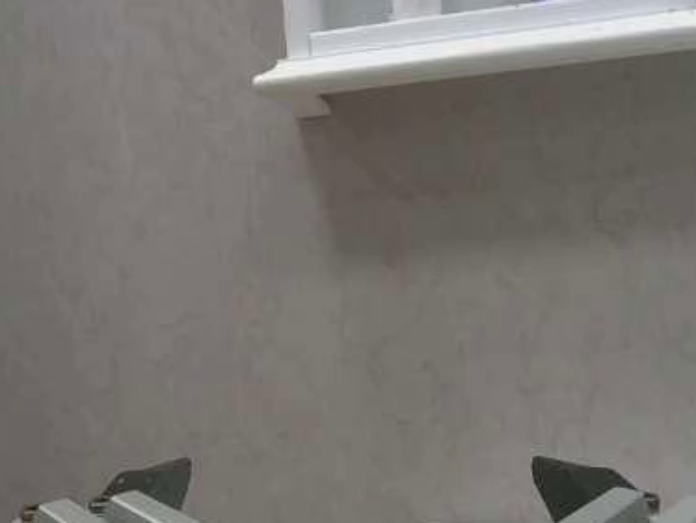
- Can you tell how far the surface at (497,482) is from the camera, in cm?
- 62.1 cm
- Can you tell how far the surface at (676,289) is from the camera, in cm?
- 59.1 cm
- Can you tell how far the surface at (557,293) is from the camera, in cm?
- 60.5 cm
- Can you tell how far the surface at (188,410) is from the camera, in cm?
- 66.1 cm
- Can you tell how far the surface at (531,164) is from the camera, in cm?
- 60.4 cm
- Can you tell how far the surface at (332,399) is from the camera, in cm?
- 64.0 cm
